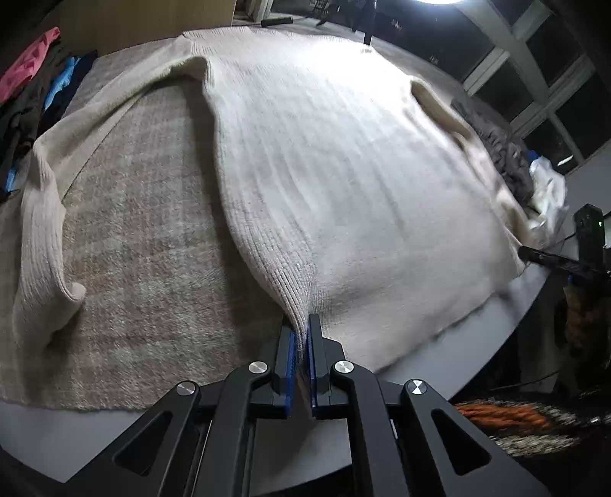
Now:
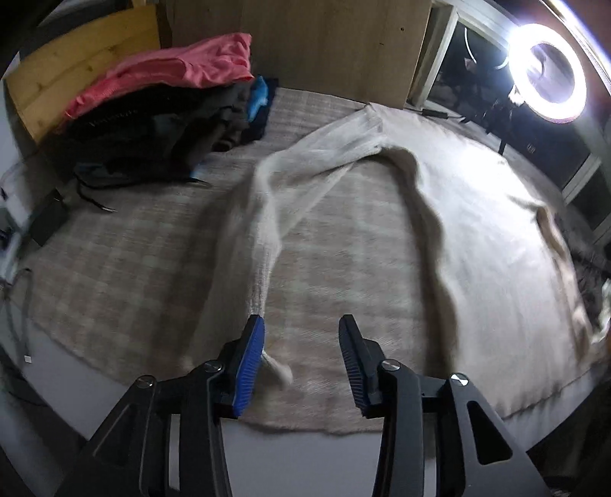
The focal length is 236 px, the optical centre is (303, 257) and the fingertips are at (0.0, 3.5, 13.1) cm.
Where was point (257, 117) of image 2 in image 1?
[52, 103]
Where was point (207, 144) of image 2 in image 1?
[10, 156]
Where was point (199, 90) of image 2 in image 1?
out of view
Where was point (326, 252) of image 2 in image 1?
[89, 206]
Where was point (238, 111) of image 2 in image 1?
[29, 110]
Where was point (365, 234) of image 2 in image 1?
[132, 167]
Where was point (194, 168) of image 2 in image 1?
[4, 183]
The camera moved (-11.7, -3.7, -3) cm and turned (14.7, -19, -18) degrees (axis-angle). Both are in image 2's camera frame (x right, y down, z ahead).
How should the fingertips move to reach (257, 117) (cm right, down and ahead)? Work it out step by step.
Same point in image 1: (52, 103)
Lens distortion: too large to triangulate
Depth by eye ≈ 26.4 cm
Right of the camera ≈ -6.0 cm
Down from the camera ≈ -18.2 cm
Offset = (right, down, depth) - fingertips = (-6.0, -18.2, 26.4) - (0.0, 3.5, 13.1) = (-6.0, -21.7, 13.3) cm
Between the fingers? no
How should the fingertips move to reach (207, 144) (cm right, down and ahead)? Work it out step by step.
Same point in image 1: (10, 156)
Lens distortion: too large to triangulate
Depth by eye ≈ 20.9 cm
Right of the camera ≈ -9.9 cm
Down from the camera ≈ -11.6 cm
Offset = (right, down, depth) - fingertips = (-9.9, -11.6, 20.9) - (0.0, 3.5, 13.1) = (-9.9, -15.1, 7.8) cm
Between the fingers? no
